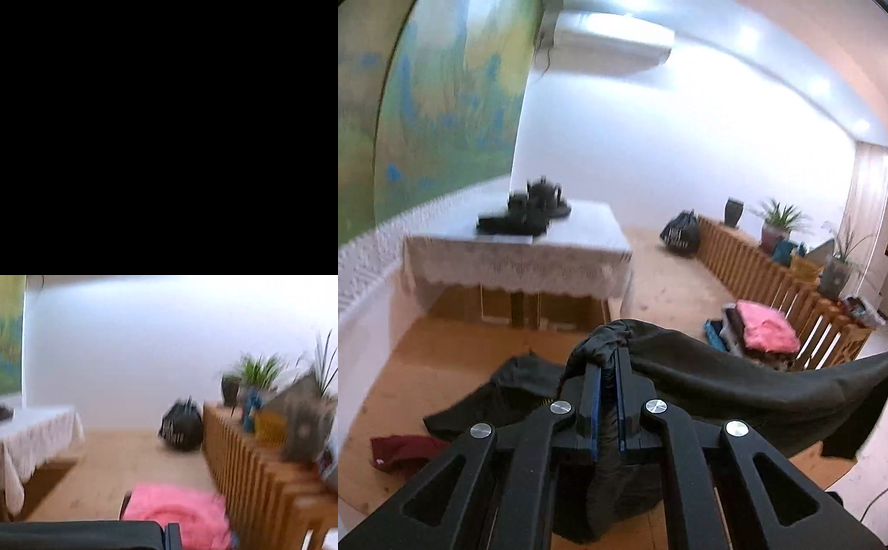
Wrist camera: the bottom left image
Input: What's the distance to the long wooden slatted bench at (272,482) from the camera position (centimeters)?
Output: 50.6 cm
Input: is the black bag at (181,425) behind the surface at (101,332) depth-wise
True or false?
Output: false
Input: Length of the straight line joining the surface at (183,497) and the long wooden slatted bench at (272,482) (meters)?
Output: 0.233 m
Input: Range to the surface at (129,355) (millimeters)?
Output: 1958 mm
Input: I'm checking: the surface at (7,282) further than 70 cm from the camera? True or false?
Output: true
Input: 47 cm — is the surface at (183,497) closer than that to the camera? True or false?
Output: false
